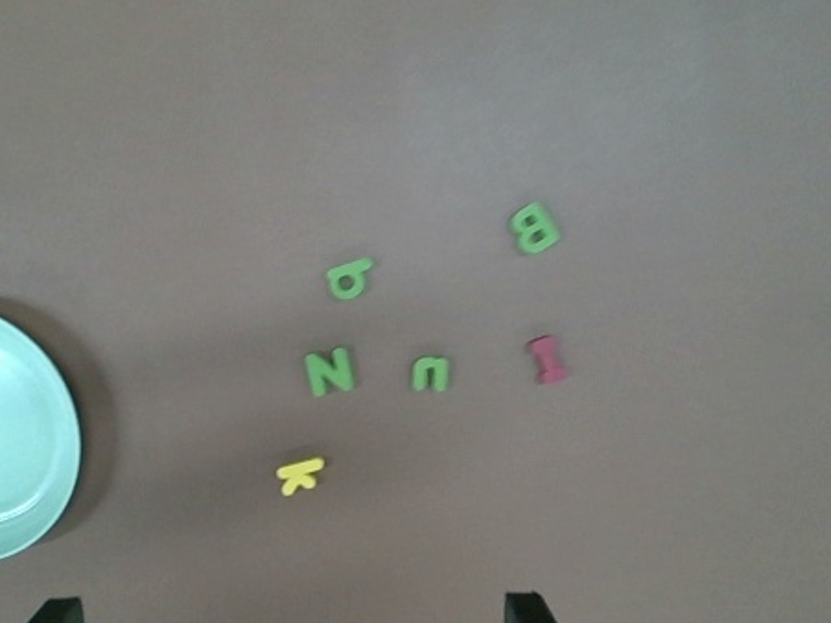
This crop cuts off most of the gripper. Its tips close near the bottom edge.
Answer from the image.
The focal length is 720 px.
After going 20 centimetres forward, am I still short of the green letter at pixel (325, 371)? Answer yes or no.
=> Yes.
